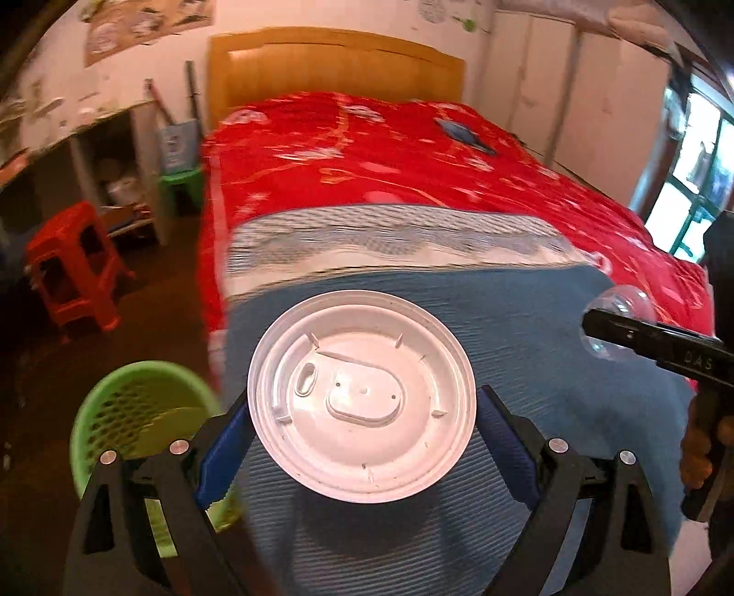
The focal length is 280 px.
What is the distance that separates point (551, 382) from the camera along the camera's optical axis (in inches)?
9.43

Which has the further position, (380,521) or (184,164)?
(184,164)

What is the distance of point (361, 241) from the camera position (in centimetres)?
37.1

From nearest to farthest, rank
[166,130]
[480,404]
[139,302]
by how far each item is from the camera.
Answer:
[480,404] → [139,302] → [166,130]

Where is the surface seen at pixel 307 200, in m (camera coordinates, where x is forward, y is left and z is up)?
(0.451, 0.100, 0.192)

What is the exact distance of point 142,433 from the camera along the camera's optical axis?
35.9 cm

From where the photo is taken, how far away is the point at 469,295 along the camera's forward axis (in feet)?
1.03

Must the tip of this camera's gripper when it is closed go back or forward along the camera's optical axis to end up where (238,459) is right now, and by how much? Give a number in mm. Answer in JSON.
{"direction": "back", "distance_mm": 49}

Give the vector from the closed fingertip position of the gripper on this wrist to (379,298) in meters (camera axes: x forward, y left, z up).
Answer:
(0.006, -0.007, 0.042)

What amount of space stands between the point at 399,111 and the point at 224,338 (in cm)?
151.1

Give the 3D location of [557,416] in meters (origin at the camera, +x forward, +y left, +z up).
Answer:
(0.210, -0.181, -0.098)

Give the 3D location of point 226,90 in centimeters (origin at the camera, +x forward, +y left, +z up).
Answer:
(102.9, 75.2, 120.0)

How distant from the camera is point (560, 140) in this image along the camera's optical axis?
1386mm

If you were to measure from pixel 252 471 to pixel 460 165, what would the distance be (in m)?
0.86

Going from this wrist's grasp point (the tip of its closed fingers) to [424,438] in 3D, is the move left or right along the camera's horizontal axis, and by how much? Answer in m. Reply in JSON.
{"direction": "right", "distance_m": 0.024}

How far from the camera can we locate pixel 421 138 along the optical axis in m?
1.08

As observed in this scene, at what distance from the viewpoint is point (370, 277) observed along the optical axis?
0.32 metres

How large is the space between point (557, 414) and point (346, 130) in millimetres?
1132

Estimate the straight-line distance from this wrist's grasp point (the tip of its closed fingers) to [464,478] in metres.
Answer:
0.12

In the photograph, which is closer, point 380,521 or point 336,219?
point 380,521

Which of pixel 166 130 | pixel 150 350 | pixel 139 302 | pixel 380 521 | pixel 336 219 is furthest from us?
pixel 166 130

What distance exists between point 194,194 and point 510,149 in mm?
1762

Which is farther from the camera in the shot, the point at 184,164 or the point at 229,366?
the point at 184,164

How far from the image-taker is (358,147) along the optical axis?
0.74 metres

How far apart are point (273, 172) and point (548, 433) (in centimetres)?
64.7

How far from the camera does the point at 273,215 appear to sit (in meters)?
0.41

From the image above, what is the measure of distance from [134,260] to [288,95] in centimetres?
113.5
